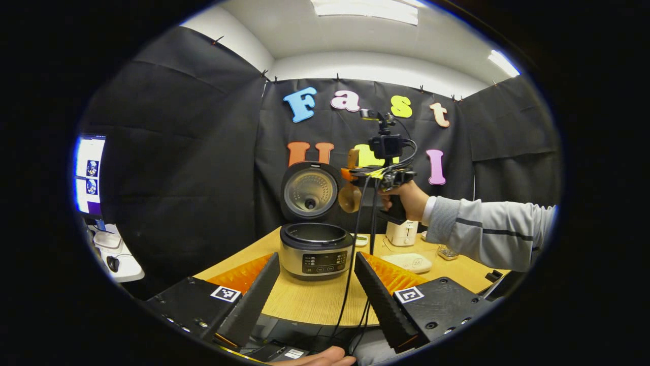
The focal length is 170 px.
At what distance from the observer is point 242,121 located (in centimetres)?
93.2

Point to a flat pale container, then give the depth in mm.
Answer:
[409, 262], 439 mm

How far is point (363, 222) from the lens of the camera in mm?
1038

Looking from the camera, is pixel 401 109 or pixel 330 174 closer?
pixel 330 174

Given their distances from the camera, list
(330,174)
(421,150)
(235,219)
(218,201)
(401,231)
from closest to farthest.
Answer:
1. (330,174)
2. (401,231)
3. (218,201)
4. (235,219)
5. (421,150)

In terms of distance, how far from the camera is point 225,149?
0.841 metres

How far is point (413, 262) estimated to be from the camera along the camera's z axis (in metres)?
0.435

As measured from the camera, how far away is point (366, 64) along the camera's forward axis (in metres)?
1.178

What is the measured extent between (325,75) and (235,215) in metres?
1.520

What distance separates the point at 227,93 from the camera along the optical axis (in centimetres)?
75.8

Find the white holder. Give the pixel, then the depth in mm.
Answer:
[401,233], 712 mm

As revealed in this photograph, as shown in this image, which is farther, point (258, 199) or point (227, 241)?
point (258, 199)

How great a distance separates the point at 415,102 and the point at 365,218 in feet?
3.848

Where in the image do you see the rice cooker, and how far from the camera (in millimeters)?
(316, 249), 386 millimeters

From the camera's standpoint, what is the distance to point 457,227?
0.224m

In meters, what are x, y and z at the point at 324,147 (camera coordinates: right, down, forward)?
(-0.003, -0.292, 1.096)

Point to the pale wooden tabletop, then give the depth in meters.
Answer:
[310,300], 0.309 meters

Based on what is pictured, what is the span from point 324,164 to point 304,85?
1.051 meters

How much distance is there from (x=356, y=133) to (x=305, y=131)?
1.204 ft

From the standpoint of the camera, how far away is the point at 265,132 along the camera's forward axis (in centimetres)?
108.2

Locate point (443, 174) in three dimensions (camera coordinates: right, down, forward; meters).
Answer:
(0.912, -0.090, 1.005)
